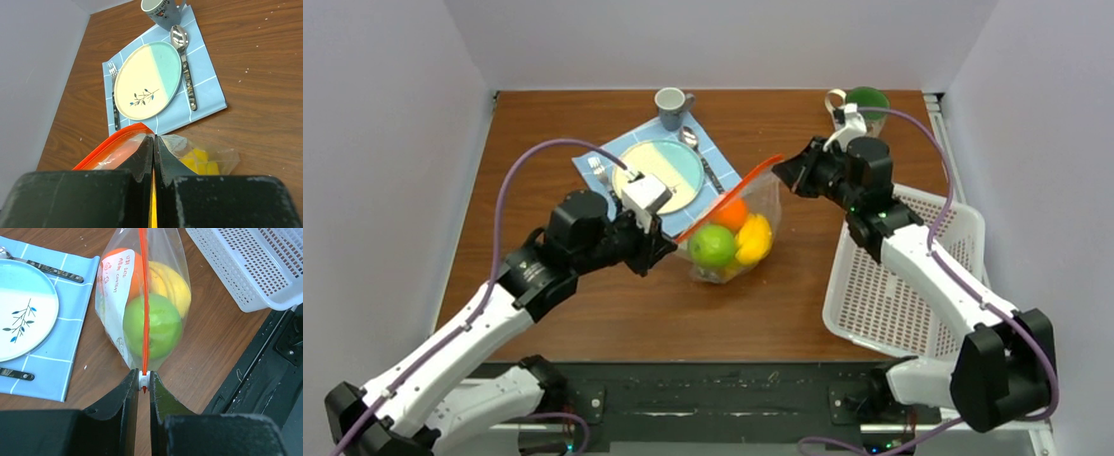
d(the surface at <255, 328>, the white slider @ <143, 379>)	39.2 centimeters
farther from lens, the surface at <96, 406> or the white slider @ <143, 379>	the white slider @ <143, 379>
viewer distance to the surface at <255, 328>	43.7 centimeters
estimated depth of the surface at <270, 258>	50.1 centimeters
the surface at <293, 276> depth from viewpoint	48.3 centimeters
Distance (the surface at <96, 406>, the surface at <270, 258>)	60.3 centimeters
